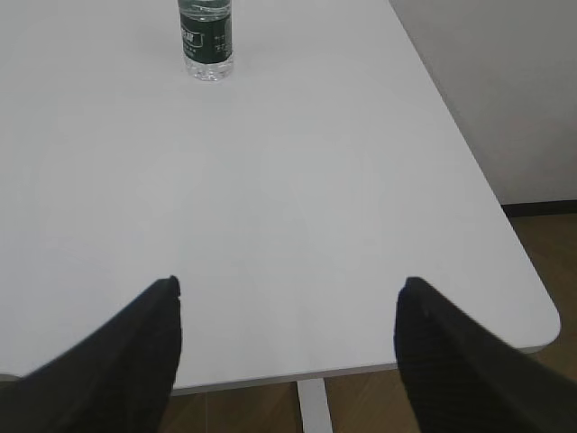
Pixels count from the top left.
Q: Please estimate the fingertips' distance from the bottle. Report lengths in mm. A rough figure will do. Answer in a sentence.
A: It's 441 mm.
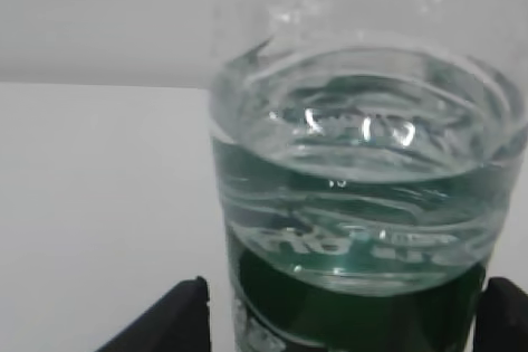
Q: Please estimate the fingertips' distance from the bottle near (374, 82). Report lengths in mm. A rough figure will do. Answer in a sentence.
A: It's 238 mm.
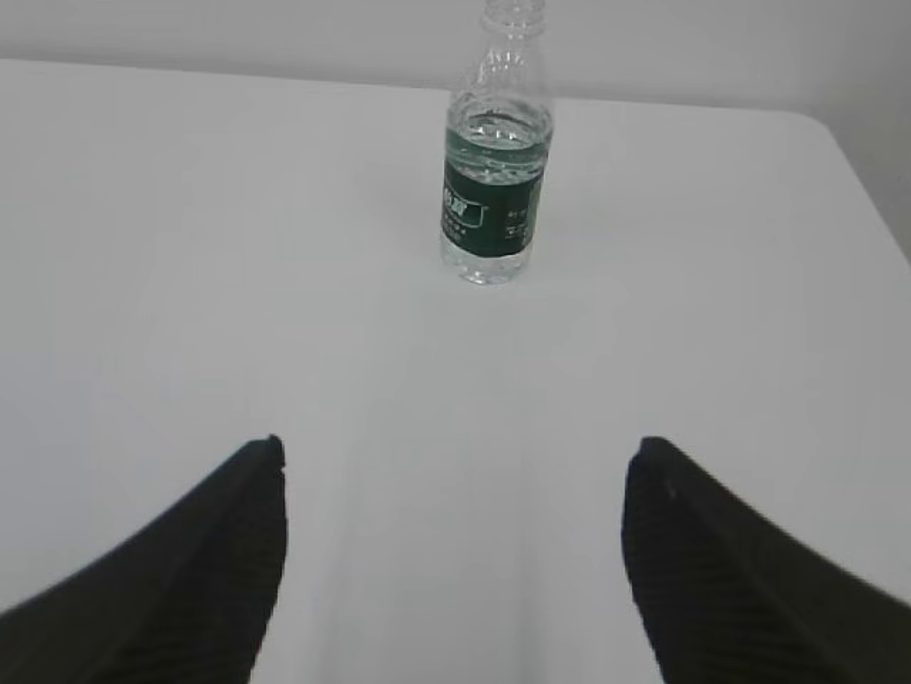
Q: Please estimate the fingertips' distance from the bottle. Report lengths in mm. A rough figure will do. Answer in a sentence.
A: It's 282 mm.
